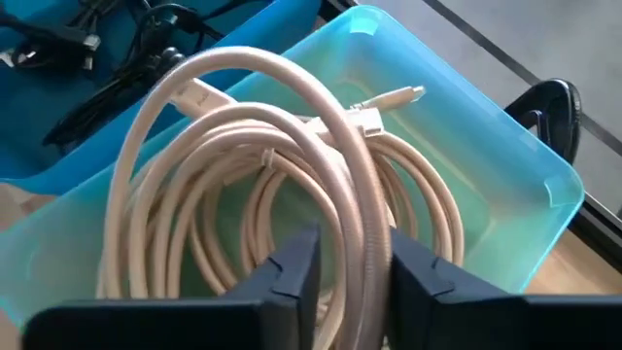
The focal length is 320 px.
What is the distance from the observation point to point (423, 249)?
0.08 metres

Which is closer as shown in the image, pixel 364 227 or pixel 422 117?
pixel 364 227

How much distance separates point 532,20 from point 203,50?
1894 millimetres

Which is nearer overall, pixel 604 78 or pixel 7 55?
pixel 7 55

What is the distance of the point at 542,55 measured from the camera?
153.5 cm

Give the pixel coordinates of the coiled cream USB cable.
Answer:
(272, 194)

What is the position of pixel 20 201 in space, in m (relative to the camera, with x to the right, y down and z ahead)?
(-0.189, 0.017, 0.198)

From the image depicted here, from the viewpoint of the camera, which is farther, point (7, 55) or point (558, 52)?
point (558, 52)

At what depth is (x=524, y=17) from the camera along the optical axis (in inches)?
61.90

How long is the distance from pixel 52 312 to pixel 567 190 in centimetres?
24.6

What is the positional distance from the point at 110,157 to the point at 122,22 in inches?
5.65

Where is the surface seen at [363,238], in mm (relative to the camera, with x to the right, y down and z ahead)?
(12, 16, 80)

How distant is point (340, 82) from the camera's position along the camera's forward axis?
0.25m

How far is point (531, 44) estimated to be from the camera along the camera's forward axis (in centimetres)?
154.5

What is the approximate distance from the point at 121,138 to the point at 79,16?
0.463ft

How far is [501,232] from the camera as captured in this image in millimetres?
209

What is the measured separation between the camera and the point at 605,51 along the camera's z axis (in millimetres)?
1470

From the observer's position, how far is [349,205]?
3.25 inches
